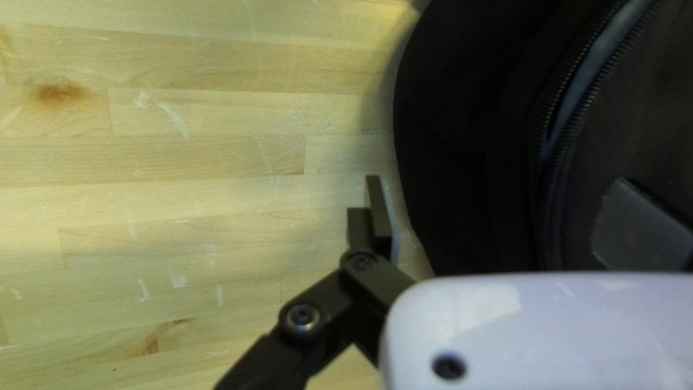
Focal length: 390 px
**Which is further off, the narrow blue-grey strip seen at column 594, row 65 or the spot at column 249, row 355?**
narrow blue-grey strip seen at column 594, row 65

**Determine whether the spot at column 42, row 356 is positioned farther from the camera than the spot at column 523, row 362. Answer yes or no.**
Yes.

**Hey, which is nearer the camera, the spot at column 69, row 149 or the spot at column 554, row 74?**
spot at column 554, row 74

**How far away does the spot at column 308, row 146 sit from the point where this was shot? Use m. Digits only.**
0.26

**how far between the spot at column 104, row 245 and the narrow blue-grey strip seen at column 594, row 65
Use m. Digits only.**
0.28

